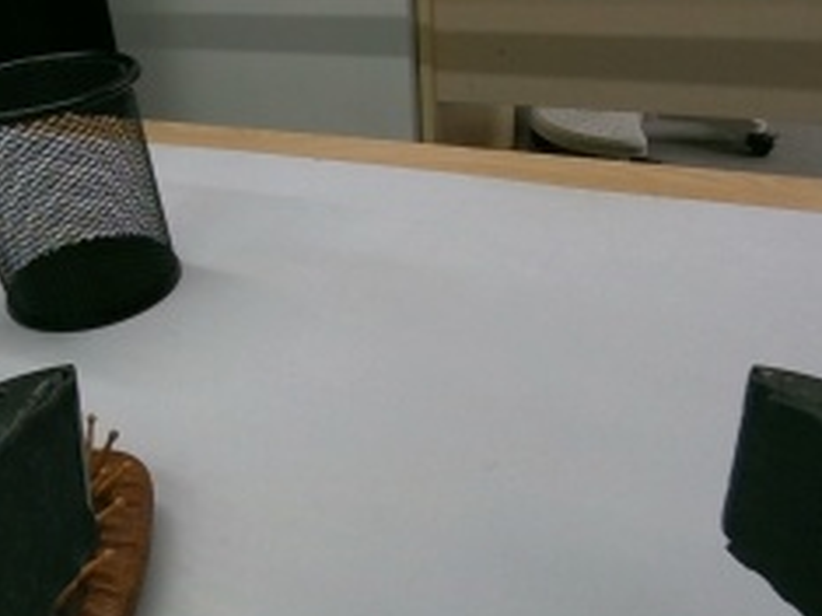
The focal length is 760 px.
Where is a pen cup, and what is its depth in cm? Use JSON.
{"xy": [36, 124], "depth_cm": 28.4}
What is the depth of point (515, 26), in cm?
138.9
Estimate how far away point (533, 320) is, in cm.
30.8
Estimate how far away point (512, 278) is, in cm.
33.8
